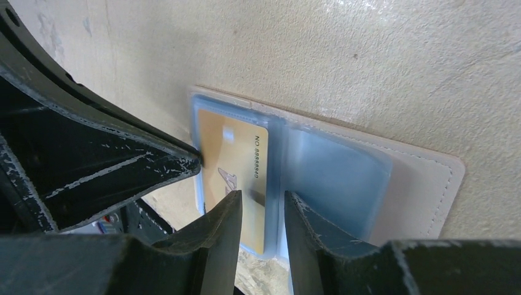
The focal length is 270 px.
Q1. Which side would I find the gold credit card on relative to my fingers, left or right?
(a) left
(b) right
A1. (a)

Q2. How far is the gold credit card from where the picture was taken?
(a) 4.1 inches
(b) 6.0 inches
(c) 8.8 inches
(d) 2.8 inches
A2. (b)

